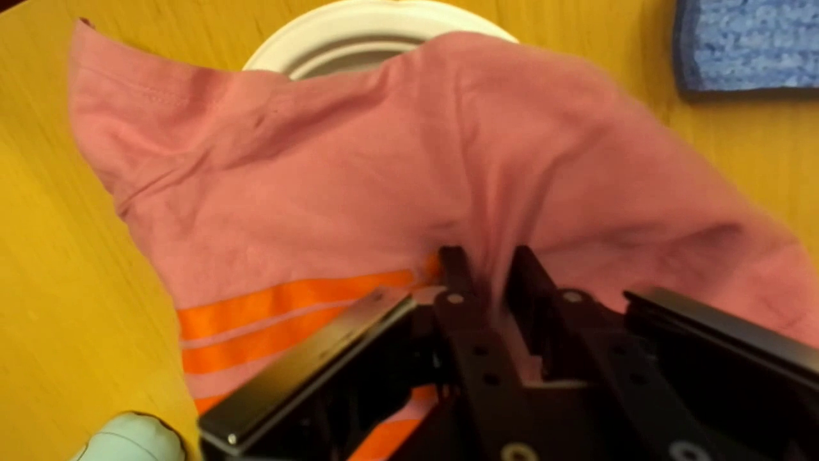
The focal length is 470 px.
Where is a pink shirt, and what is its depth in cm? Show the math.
Location: (332, 192)
Edge pixels: (122, 218), (702, 158)
Apparent span = √((702 − 122)² + (218 − 158)²) = 583 px
True span ≈ 22.5 cm
Distance from the camera = focal length × true span ÷ apparent span = 470 × 22.5 ÷ 583 = 18.1 cm
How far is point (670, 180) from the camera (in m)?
0.153
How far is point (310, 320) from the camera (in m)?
0.188
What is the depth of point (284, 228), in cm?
18.8
